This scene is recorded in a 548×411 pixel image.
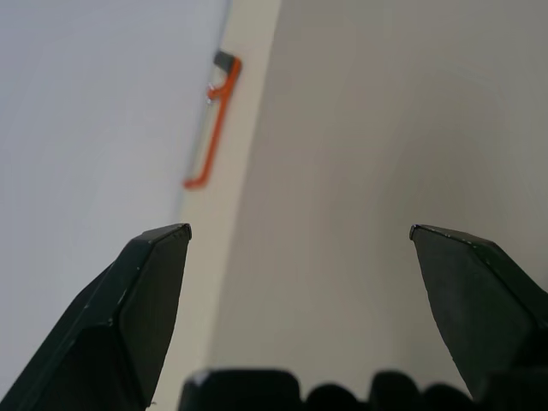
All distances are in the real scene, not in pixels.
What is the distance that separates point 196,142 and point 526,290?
52.5 centimetres

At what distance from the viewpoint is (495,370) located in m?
0.067

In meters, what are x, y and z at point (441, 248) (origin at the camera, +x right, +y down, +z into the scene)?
(0.044, 0.011, 0.088)

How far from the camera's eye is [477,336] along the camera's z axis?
0.072 meters

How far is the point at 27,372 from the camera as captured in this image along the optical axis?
0.178 ft

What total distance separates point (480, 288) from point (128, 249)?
0.076m

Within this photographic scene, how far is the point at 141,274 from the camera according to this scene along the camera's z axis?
0.066 meters

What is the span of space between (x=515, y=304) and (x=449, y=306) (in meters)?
0.021

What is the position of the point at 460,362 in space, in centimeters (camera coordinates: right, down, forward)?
(4.3, 3.6, 7.7)

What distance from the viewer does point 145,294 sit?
0.067 meters

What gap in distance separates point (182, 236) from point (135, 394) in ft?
0.135

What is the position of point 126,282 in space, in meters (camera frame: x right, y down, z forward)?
(-0.028, 0.015, 0.064)

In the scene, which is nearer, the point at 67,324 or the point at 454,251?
the point at 67,324

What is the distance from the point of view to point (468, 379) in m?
0.074

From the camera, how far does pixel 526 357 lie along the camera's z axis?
61 millimetres

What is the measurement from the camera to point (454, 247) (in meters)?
0.082

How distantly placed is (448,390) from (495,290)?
0.022 metres

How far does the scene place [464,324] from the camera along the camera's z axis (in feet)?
0.250
